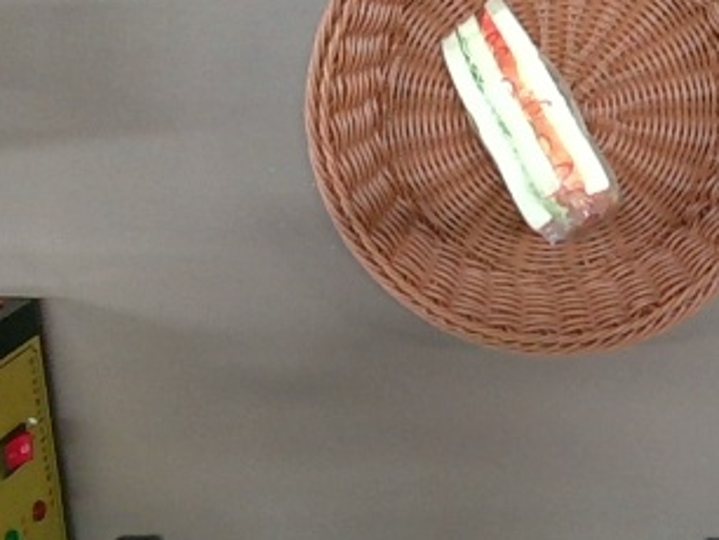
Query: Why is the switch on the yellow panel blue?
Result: The switch on the yellow panel is red, not blue.
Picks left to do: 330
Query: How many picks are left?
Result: 330 picks left
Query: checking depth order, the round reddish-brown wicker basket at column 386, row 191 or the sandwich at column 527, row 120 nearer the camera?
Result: the sandwich
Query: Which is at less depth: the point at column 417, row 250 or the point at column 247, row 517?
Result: the point at column 417, row 250
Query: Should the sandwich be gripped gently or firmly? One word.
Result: Gently
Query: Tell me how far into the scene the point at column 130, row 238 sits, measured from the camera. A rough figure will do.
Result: 65 cm
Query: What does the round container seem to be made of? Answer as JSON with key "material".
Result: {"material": "wicker"}
